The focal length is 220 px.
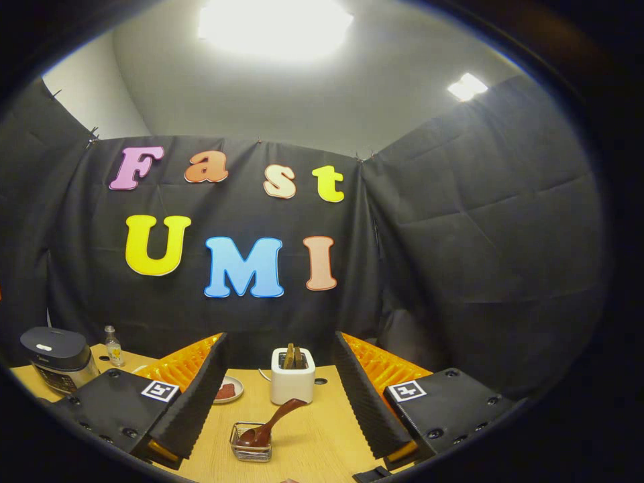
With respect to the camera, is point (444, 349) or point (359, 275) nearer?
point (444, 349)

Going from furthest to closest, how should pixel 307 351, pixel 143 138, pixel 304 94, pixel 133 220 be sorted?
1. pixel 304 94
2. pixel 143 138
3. pixel 133 220
4. pixel 307 351

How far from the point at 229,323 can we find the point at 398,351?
2.735 feet

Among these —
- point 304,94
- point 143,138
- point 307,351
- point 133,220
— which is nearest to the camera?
point 307,351

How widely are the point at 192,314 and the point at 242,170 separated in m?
0.93

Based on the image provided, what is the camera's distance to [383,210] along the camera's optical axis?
126.4 cm

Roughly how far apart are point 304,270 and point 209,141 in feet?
3.57

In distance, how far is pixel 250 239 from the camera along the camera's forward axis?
102.6 centimetres

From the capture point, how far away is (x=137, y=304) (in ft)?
2.24

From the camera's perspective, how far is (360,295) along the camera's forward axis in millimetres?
1139

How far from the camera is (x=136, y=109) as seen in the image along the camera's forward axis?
1.90 meters

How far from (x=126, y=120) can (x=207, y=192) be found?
319.1cm

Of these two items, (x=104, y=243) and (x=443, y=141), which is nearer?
(x=104, y=243)

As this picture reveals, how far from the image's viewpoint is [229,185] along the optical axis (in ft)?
3.49

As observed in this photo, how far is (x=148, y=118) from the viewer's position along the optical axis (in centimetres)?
218.0

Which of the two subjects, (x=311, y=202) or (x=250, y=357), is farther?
(x=311, y=202)

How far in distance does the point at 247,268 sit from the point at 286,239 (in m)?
0.26

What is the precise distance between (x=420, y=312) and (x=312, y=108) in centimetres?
251.4

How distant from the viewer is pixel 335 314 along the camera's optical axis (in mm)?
1092

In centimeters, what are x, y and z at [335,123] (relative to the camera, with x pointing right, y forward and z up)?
(22.9, 227.9, 163.1)

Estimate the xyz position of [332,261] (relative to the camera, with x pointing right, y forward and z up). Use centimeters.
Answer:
(5.9, 118.2, -12.6)

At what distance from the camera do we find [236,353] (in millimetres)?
838

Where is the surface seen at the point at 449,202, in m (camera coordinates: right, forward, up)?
(0.611, 0.873, 0.205)
